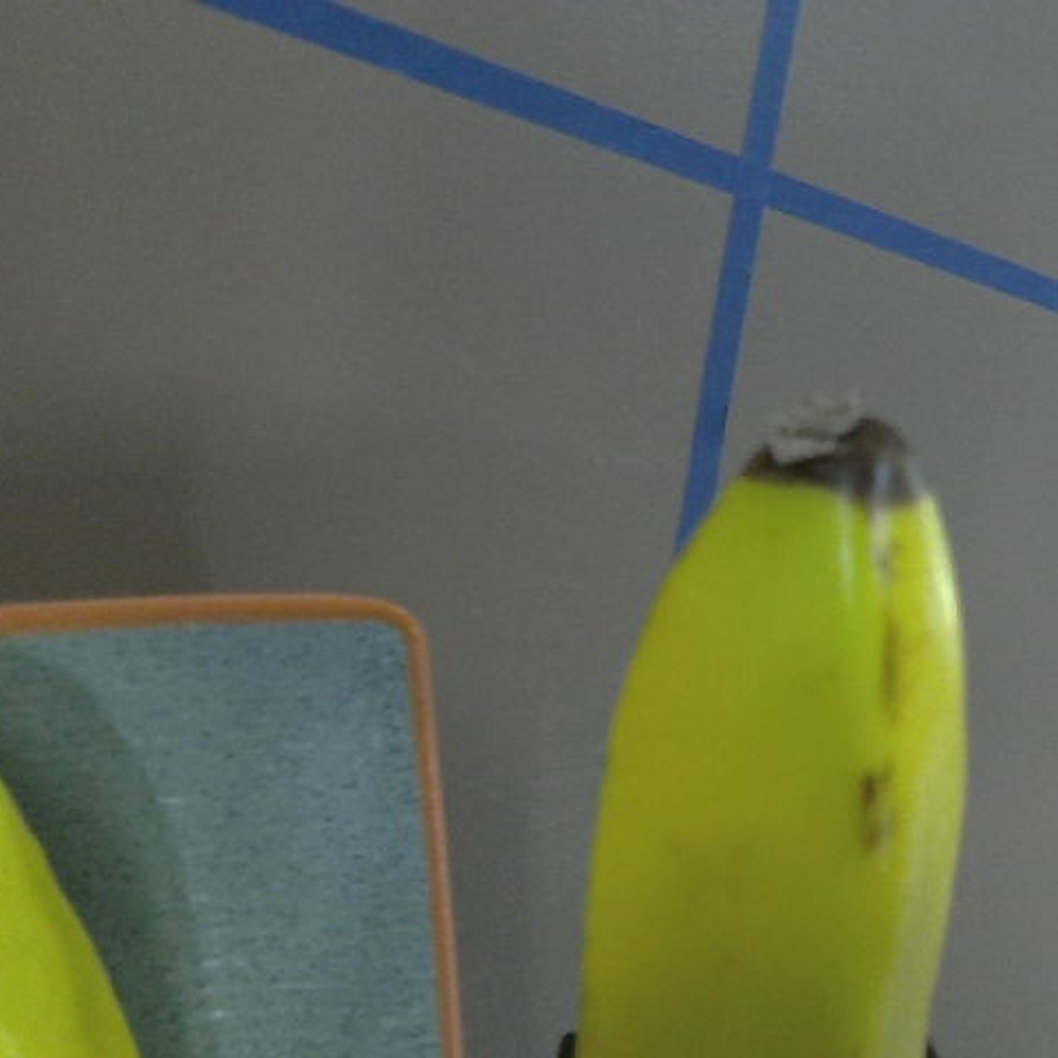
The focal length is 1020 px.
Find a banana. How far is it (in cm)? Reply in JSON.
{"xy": [776, 838], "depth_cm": 9.4}
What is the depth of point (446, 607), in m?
0.253
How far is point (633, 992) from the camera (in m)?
0.102
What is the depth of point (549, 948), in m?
0.283
